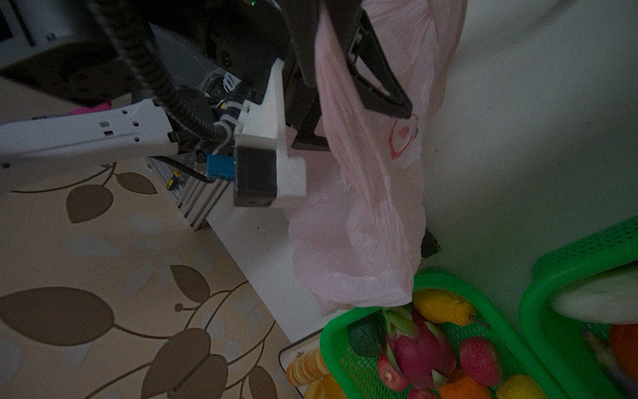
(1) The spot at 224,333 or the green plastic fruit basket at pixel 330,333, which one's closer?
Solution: the green plastic fruit basket at pixel 330,333
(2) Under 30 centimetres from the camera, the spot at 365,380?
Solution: no
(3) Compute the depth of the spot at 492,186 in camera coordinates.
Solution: roughly 29.2 centimetres
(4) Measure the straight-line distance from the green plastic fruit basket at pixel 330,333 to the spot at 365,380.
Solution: roughly 11.7 centimetres
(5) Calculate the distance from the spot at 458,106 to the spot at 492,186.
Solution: roughly 10.7 centimetres
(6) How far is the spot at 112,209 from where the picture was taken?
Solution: roughly 50.3 centimetres
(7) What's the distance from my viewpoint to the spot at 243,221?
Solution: roughly 51.1 centimetres
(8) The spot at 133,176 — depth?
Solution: roughly 57.7 centimetres
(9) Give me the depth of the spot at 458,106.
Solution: roughly 28.8 centimetres
